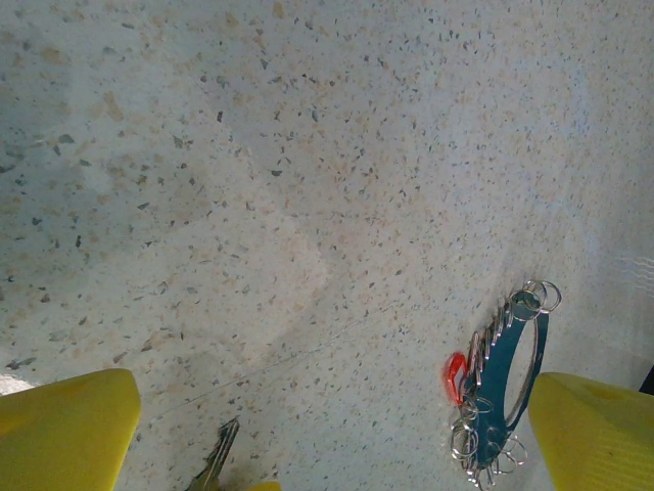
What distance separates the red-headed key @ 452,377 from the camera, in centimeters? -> 27 centimeters.
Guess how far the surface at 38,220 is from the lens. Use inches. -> 4 inches.
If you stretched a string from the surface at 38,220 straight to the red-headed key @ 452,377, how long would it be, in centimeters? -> 25 centimeters.
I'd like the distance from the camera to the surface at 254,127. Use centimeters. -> 14 centimeters.
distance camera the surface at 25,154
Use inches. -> 4 inches.
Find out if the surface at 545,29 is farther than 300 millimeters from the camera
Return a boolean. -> False
